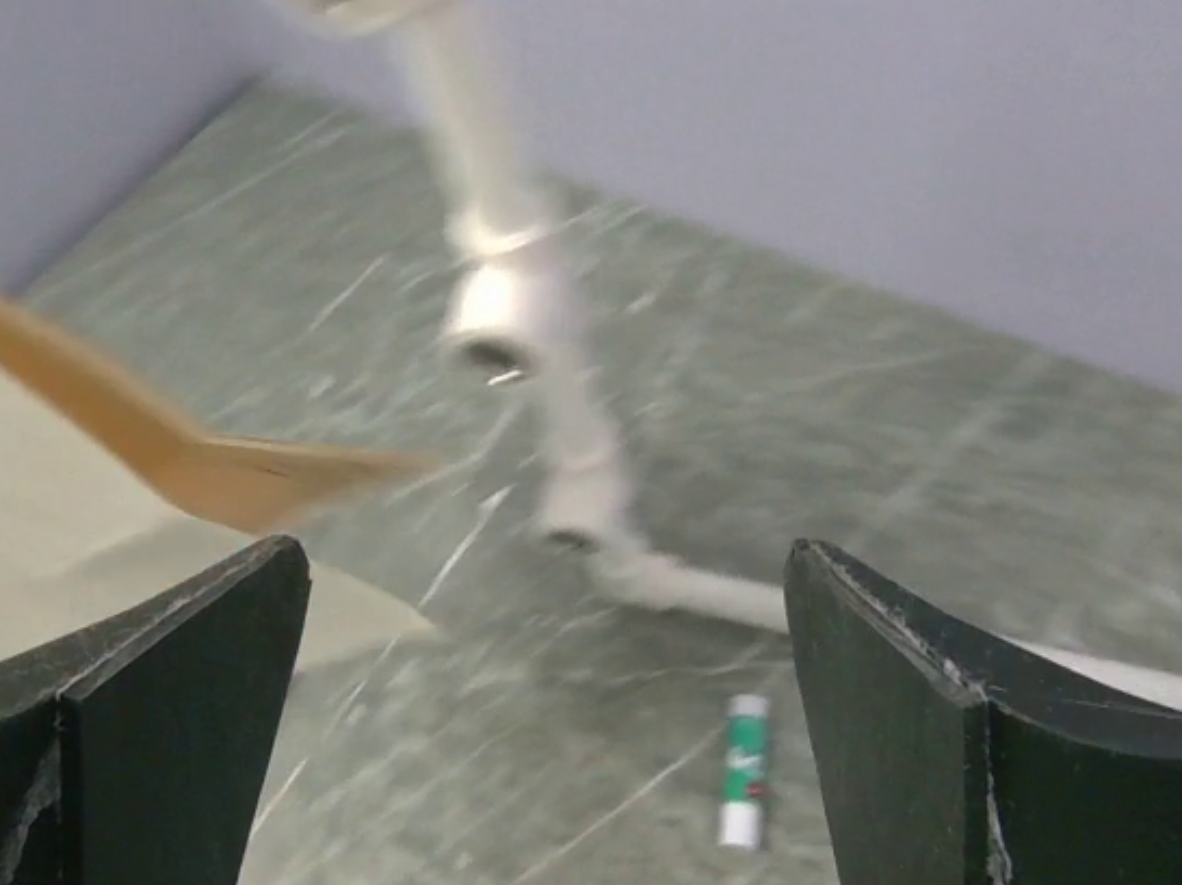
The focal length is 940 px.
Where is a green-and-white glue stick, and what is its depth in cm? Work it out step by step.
Position in the image: (745, 751)
Opposite edges: (740, 846), (750, 695)
Size in the image = √((750 − 740)² + (846 − 695)²) = 151 px
Physical size ≈ 8.1 cm
Depth = focal length × physical size / size in the image = 940 × 8.1 / 151 = 50.4 cm
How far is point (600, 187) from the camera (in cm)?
79.6
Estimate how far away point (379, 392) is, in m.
0.710
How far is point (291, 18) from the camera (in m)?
0.870
